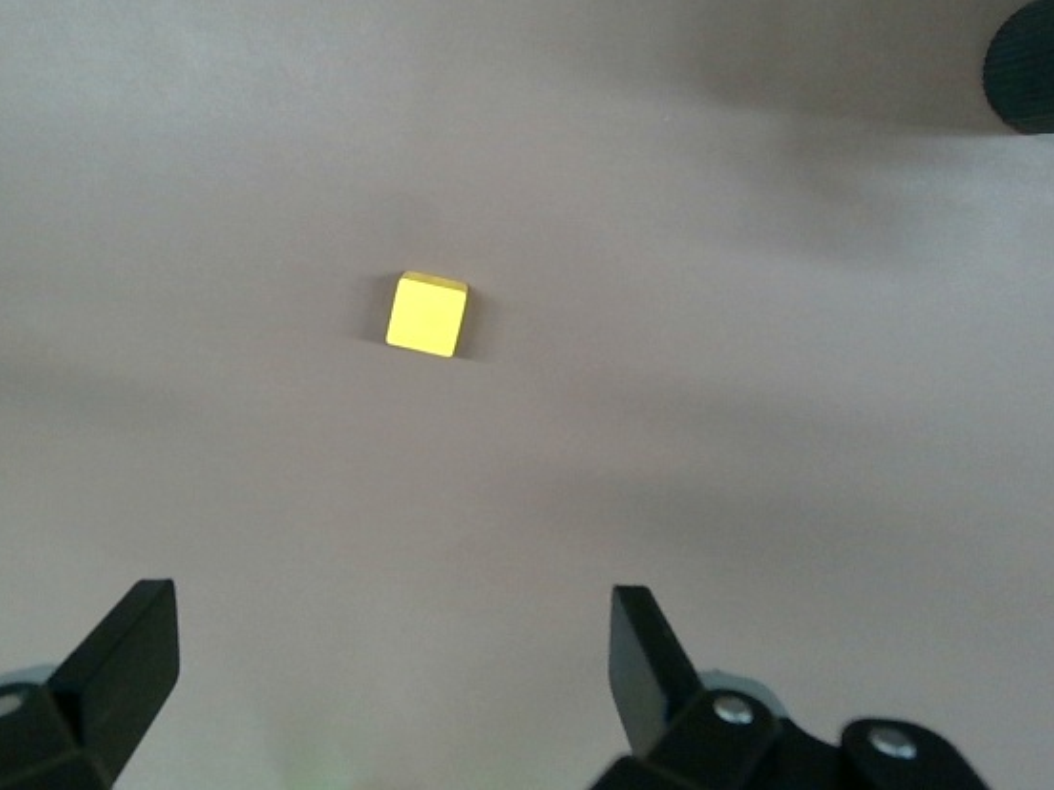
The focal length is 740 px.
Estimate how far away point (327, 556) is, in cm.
62.0
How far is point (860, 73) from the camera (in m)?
0.528
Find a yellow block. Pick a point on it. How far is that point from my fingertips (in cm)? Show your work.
Where the fingertips would meet: at (401, 603), depth ≈ 16.4 cm
Yellow block: at (430, 304), depth ≈ 52.5 cm
Ahead = object depth − fingertip depth = 52.5 − 16.4 = 36.1 cm
Right of the fingertips ≈ -0.3 cm
Down from the fingertips ≈ -8.1 cm
Straight-line distance = √(ahead² + right² + down²) = √(36.1² + (-0.3)² + (-8.1)²) = 37.0 cm
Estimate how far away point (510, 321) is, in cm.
57.4
